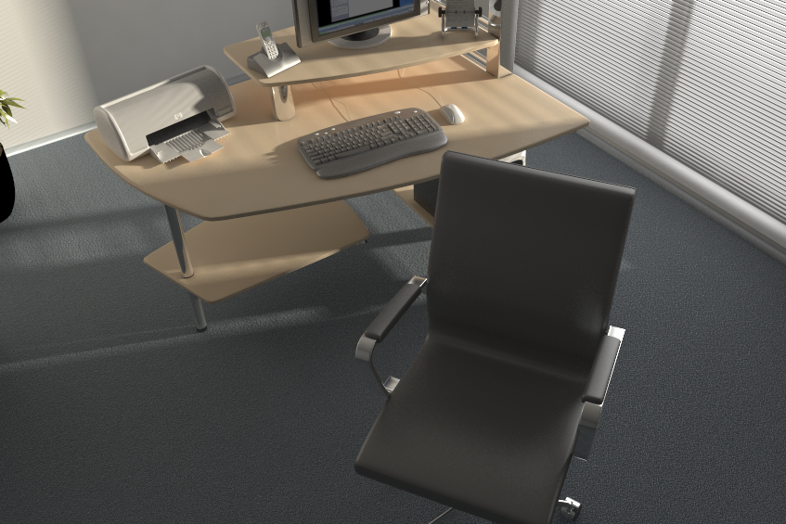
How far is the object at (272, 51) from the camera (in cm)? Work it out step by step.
Endpoints: (257, 24), (296, 64)
True size ≈ 19.2 cm
Apparent size = √((296 − 257)² + (64 − 24)²) = 56 px
Focal length ≈ 820 px
Distance = focal length × true size ÷ apparent size = 820 × 19.2 ÷ 56 = 281.1 cm
